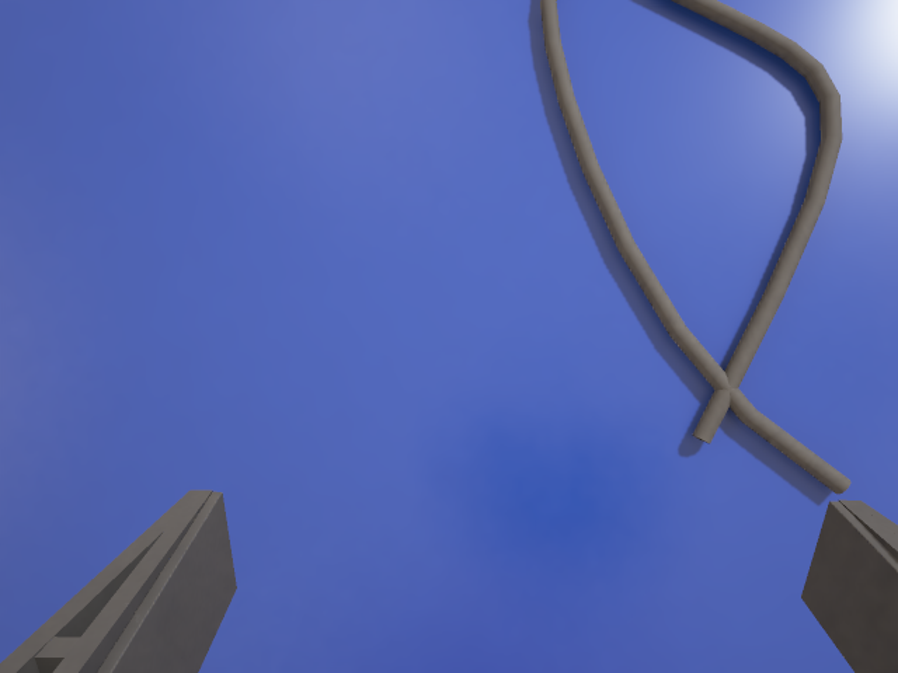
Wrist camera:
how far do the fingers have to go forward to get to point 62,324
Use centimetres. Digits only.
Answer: 14.5
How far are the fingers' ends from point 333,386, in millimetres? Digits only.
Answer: 136
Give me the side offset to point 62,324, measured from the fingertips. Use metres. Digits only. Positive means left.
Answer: 0.160
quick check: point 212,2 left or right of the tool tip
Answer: left
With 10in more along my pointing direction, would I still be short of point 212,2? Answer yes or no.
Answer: no
